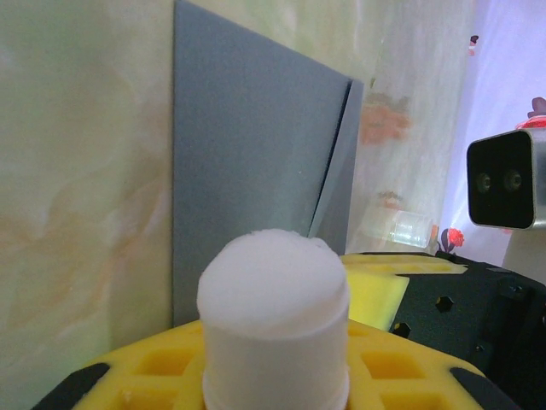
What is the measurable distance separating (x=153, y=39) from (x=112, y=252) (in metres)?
0.043

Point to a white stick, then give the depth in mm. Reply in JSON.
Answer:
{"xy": [273, 291], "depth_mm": 49}

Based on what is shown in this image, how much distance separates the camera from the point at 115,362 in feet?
0.214

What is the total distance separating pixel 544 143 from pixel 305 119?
0.094 metres

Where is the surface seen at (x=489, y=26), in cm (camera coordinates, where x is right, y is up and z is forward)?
(30.4, 25.0, 46.7)

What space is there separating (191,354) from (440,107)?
0.359 meters

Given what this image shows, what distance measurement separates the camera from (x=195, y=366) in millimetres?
65

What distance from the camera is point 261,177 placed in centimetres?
10.4

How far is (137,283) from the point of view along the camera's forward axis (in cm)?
7.3

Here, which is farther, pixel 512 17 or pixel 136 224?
pixel 512 17

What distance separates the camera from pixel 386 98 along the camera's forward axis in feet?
0.634

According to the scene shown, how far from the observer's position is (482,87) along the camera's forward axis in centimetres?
48.5

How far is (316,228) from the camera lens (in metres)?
0.142

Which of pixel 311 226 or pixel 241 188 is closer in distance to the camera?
pixel 241 188

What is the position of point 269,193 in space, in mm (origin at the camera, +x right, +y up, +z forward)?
(-1, 4, 109)

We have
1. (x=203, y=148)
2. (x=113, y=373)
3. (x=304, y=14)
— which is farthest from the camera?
(x=304, y=14)

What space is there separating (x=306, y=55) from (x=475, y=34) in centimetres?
49.7

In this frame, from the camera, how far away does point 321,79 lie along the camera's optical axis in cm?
12.6
